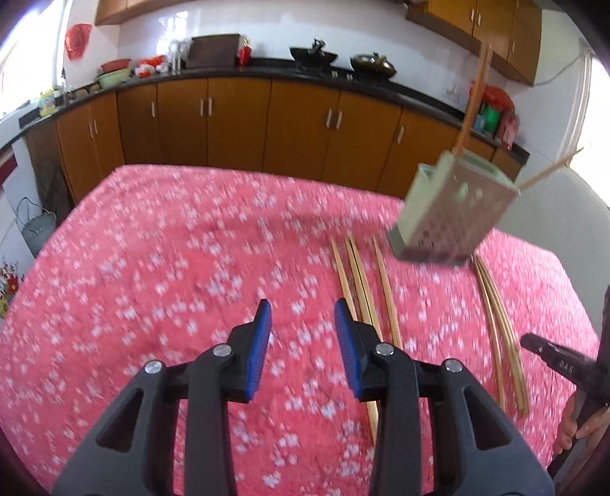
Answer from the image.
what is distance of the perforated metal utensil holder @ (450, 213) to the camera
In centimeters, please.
22
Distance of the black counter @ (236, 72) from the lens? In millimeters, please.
984
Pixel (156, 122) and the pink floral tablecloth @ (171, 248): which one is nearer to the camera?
pink floral tablecloth @ (171, 248)
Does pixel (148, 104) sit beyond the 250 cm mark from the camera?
No.
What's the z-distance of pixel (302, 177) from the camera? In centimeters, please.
146
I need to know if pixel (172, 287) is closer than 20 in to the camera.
Yes.
